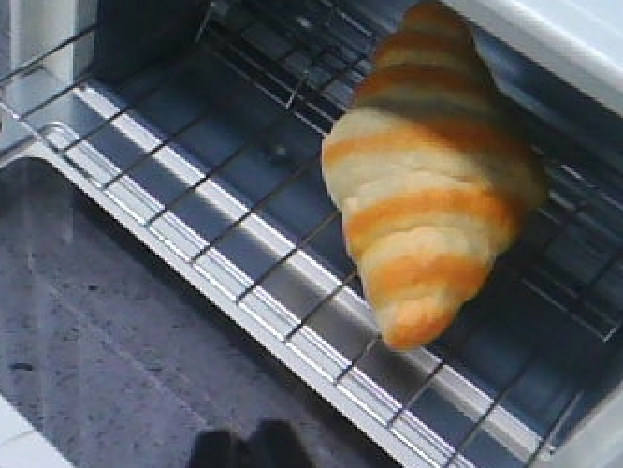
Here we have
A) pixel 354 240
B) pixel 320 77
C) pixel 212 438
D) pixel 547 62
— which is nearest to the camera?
pixel 212 438

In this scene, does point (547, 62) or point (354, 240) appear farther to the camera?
point (354, 240)

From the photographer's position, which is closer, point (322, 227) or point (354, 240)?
point (354, 240)

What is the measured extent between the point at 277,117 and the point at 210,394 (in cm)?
14.6

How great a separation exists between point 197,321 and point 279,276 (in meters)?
0.05

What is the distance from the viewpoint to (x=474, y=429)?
0.35m

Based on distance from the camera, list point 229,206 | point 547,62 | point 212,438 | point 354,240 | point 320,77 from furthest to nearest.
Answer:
point 320,77
point 229,206
point 354,240
point 547,62
point 212,438

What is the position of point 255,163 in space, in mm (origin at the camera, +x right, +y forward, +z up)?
(-26, 425, 33)

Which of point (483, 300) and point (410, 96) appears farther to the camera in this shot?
point (483, 300)

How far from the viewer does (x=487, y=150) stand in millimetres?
339

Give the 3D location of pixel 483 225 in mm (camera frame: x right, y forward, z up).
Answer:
(61, 334, 3)

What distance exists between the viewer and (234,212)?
1.313 ft

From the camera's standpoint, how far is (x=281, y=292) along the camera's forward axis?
0.38 meters

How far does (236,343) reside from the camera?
404 mm

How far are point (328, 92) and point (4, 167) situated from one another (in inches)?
6.66

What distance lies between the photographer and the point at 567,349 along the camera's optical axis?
40.2 cm

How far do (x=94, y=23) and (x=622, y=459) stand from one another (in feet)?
0.92

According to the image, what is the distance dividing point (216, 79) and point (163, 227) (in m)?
0.10

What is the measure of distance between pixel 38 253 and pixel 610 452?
0.807 ft

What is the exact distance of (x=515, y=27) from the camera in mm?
264

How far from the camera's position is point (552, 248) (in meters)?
0.45

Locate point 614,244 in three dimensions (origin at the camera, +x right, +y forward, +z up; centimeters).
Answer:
(14.5, 45.2, -0.5)

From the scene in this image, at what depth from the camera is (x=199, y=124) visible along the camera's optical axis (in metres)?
0.43
